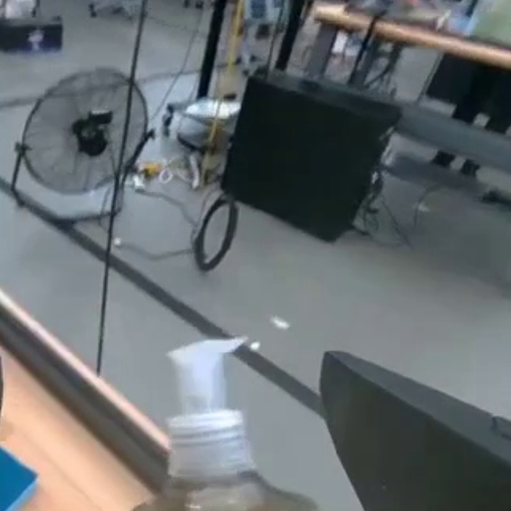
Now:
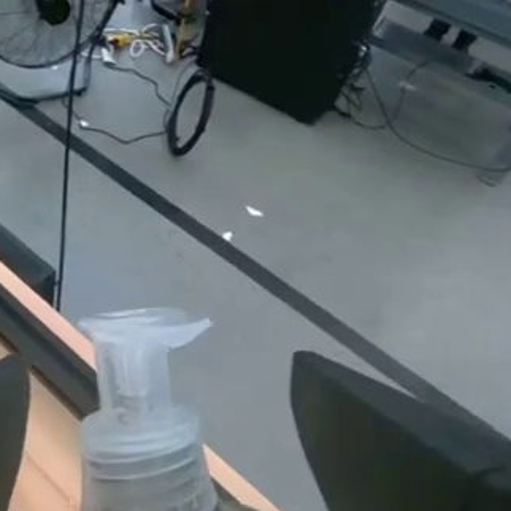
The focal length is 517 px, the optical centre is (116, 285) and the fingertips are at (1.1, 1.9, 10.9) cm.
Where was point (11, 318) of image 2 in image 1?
[80, 393]
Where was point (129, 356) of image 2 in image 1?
[197, 369]
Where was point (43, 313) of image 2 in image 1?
[108, 391]
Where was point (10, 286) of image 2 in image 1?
[77, 367]
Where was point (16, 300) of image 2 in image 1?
[83, 379]
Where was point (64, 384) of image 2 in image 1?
[126, 450]
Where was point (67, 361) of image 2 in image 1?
[129, 430]
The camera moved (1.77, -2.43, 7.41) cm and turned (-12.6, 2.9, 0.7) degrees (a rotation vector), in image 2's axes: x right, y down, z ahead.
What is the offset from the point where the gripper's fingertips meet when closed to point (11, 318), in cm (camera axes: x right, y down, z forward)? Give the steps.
Same point in image 1: (80, 393)
Lens distortion: small
Without the rotation = (80, 393) rotated by (12.6, -2.9, -0.7) degrees = (55, 279)
Disparity in x = 55 - 11 = 44 px
Pixels from centre = 55 - 116 = -61 px
Depth = (focal length · move right - pixels from centre · move ahead) / disparity = (517 · 1.77 - (-61) · 7.41) / 44 = (915.09 - (-452.01)) / 44 = 1367.1 / 44 = 31.1 cm
Right of the camera = (x - centre x) · depth / focal length = (11 - 116) · 31.1 / 517 = -6.3 cm
Down from the camera = (y - centre y) · depth / focal length = (318 - 285) · 31.1 / 517 = 2.0 cm
Offset = (right, down, depth) - fingertips = (-6.3, 2.0, 31.1) - (1.1, 1.9, 10.9) = (-7.4, 0.1, 20.2) cm
Would closing now pinch that exact spot? no
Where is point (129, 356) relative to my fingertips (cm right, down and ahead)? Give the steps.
Same point in image 1: (197, 369)
Lens distortion: small
Without the rotation = (197, 369) rotated by (12.6, -2.9, -0.7) degrees = (170, 254)
Disparity in y = 254 - 356 = -102 px
Pixels from centre = 254 - 285 = -31 px
Depth = (focal length · move down - pixels from centre · move ahead) / disparity = (517 · (-2.43) - (-31) · 7.41) / (-102) = (-1256.31 - (-229.71)) / (-102) = -1026.6 / (-102) = 10.1 cm
Right of the camera = (x - centre x) · depth / focal length = (129 - 116) · 10.1 / 517 = 0.3 cm
Down from the camera = (y - centre y) · depth / focal length = (356 - 285) · 10.1 / 517 = 1.4 cm
Offset = (right, down, depth) - fingertips = (0.3, 1.4, 10.1) - (1.1, 1.9, 10.9) = (-0.8, -0.5, -0.8) cm
Would closing now pinch that exact spot? yes
